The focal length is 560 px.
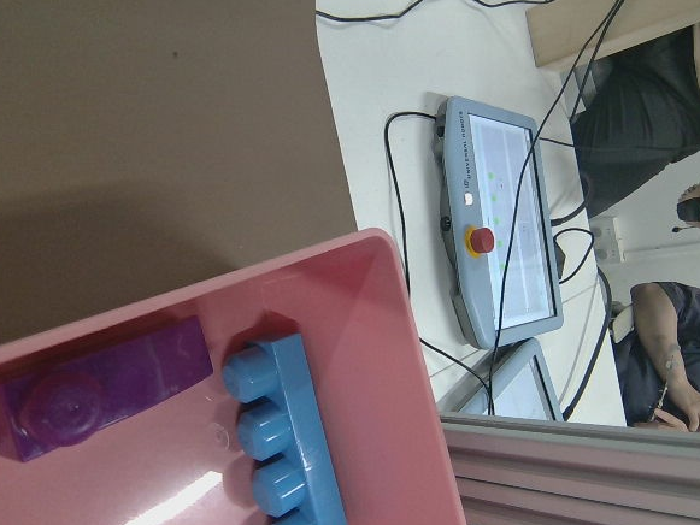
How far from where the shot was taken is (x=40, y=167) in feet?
0.837

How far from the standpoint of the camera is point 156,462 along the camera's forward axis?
0.273 meters

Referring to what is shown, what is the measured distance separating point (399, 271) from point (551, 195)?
2.249ft

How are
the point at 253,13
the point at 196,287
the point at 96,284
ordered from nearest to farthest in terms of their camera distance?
the point at 196,287, the point at 96,284, the point at 253,13

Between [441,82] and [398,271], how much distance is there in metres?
0.500

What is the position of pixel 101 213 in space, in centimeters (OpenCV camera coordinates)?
(-12.0, -2.4, 27.3)

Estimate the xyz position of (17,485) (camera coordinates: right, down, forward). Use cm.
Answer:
(-13.8, 9.3, 23.0)

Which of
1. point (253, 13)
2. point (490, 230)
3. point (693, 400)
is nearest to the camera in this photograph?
point (253, 13)

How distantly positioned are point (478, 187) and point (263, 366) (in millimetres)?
451

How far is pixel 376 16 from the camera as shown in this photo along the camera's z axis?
62.4 centimetres

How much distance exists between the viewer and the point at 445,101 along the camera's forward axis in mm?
665

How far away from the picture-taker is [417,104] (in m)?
0.658

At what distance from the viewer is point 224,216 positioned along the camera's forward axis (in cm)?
32.3

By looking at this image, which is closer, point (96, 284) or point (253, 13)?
point (96, 284)

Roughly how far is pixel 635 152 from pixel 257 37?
106.6cm

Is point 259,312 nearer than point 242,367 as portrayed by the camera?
No

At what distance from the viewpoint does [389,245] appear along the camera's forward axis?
0.264m

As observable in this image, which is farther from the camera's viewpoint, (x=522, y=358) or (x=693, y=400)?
(x=693, y=400)

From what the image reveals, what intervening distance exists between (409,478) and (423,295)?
342 millimetres

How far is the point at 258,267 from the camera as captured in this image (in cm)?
20.9

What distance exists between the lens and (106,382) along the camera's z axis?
0.224 meters

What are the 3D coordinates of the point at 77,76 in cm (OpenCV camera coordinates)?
(-13.2, -9.0, 27.3)

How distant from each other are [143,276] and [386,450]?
0.513ft
